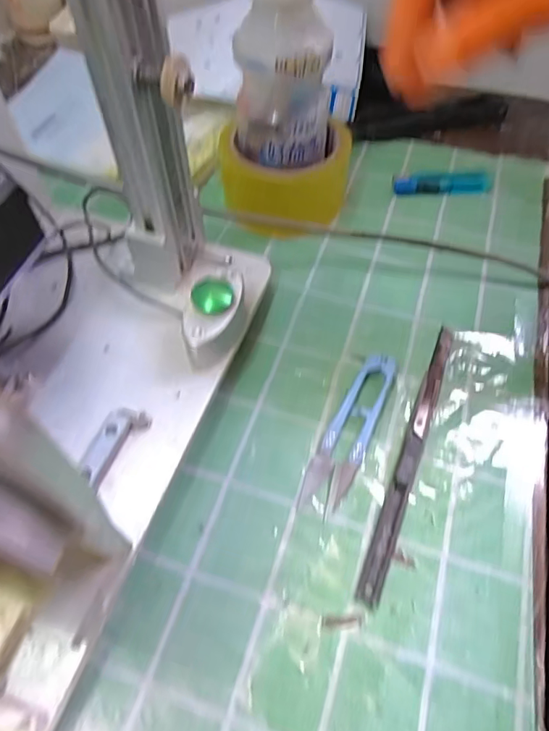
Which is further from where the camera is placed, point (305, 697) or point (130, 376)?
point (130, 376)

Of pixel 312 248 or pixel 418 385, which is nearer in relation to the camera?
pixel 418 385

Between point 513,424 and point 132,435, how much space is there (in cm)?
21.5

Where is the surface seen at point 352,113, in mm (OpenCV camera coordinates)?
(71, -229, 442)

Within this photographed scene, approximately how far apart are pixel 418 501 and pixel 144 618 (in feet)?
0.483

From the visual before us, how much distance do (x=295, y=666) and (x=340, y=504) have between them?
7.7 cm

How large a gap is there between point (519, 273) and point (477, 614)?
0.225m

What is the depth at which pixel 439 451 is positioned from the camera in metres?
0.272

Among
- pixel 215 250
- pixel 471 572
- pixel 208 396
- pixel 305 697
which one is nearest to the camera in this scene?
pixel 305 697

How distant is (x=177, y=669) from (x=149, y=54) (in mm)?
268

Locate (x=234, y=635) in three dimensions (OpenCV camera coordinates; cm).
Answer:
(-1.8, 12.3, 22.2)

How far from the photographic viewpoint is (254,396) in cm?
28.9

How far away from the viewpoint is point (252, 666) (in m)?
0.215

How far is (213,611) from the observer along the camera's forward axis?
0.227 meters

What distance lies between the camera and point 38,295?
1.008ft

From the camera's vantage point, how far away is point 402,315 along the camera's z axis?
12.77 inches

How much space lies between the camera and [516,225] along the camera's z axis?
375 mm

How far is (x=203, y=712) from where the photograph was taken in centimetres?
20.5

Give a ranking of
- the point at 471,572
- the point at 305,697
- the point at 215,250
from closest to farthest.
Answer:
the point at 305,697 < the point at 471,572 < the point at 215,250

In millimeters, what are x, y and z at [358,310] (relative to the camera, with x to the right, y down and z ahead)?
(56, -37, 326)

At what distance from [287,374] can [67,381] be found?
126mm

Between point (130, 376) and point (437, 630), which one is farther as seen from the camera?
point (130, 376)

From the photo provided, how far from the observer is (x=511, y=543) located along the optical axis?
24.6cm
